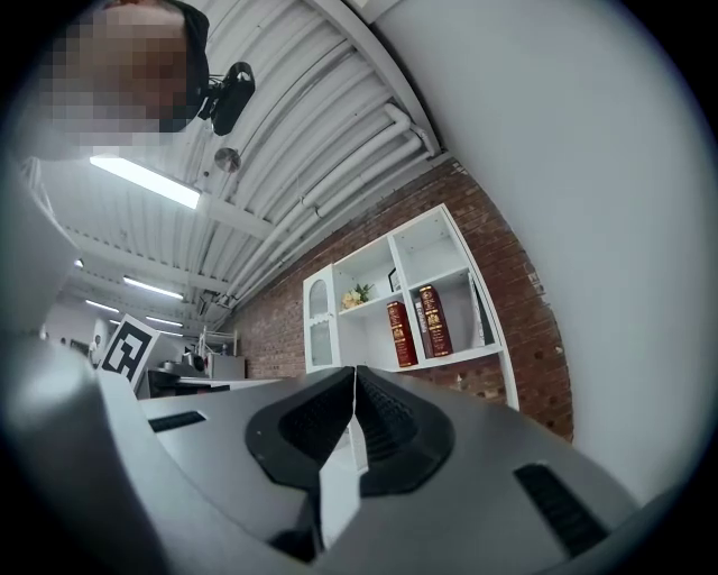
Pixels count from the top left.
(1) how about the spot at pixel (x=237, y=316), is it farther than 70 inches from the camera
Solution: Yes
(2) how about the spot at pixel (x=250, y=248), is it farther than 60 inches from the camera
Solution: Yes
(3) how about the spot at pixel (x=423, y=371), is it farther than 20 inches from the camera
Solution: Yes
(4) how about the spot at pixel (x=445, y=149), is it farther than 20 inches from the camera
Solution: Yes
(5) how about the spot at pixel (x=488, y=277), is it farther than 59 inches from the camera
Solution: No
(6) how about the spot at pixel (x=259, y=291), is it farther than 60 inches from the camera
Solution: Yes
